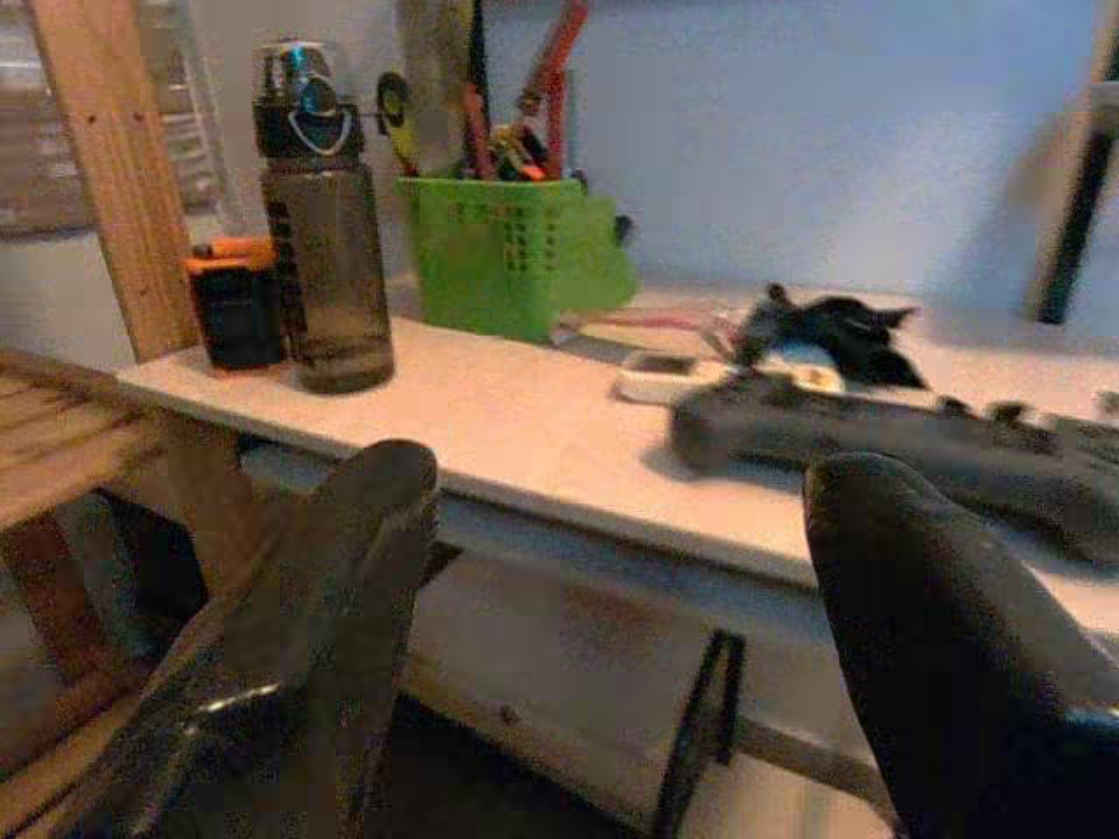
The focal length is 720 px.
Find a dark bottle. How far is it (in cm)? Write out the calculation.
Pixel: (324, 229)
Edge pixels: (296, 40), (347, 393)
Size in the image = sqrt((347 - 296)^2 + (393 - 40)^2) = 357 px
Actual size: about 22.7 cm
Depth = focal length * actual size / size in the image = 720 * 22.7 / 357 = 45.8 cm
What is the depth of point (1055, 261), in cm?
60.5
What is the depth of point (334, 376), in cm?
50.7
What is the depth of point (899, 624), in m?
0.074
